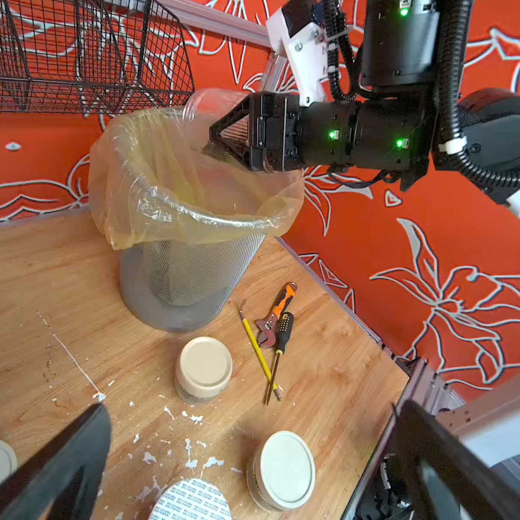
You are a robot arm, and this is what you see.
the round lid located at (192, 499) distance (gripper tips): 0.27 m
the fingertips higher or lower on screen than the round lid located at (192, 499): higher
